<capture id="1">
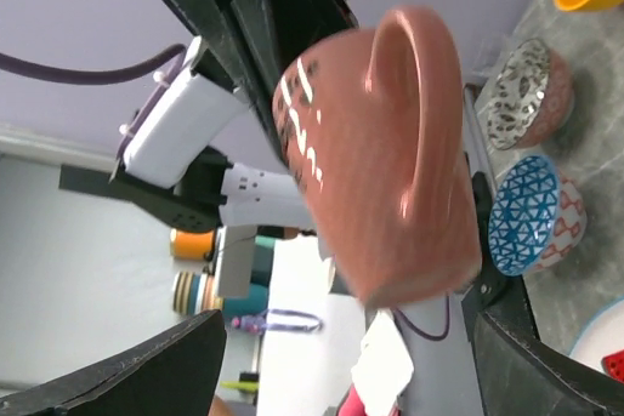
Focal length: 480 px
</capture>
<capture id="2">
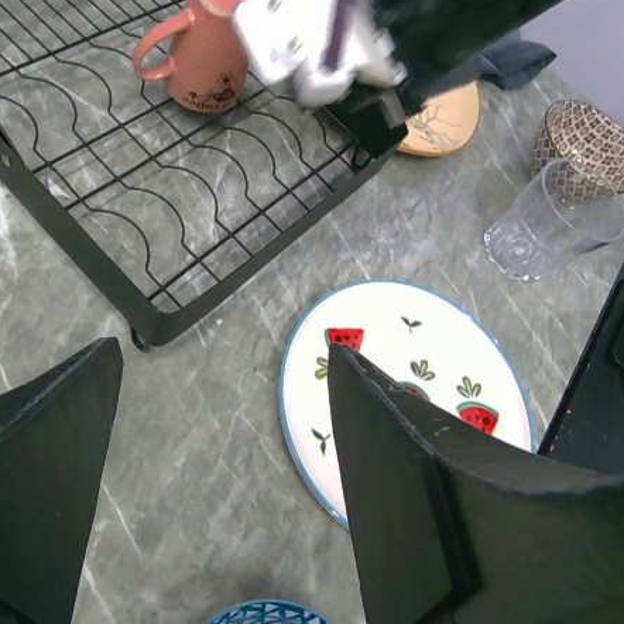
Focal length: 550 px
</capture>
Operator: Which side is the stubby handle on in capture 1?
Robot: Right.
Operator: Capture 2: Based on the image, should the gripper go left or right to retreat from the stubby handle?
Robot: Right.
